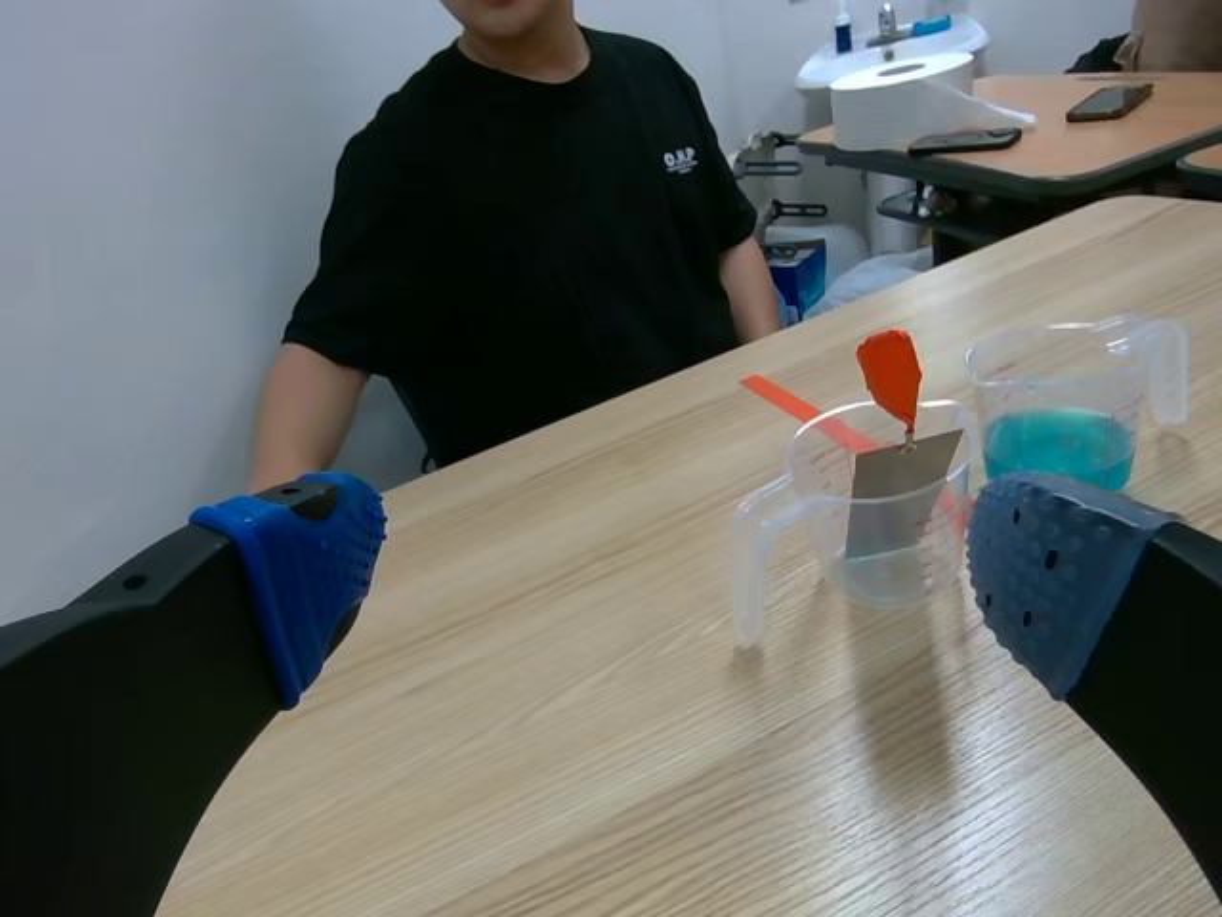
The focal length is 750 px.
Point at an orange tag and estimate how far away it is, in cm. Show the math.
Position in the image: (888, 362)
Edges: (870, 390), (921, 375)
Span in the image = √((921 − 870)² + (390 − 375)²) = 53 px
Physical span ≈ 1.8 cm
Depth = focal length × physical span ÷ span in the image = 750 × 1.8 ÷ 53 = 25.5 cm
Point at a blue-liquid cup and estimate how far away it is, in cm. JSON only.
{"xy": [1062, 390], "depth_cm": 38.8}
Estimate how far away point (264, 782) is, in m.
0.407
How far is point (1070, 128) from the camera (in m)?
1.119
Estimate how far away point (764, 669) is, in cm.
39.3
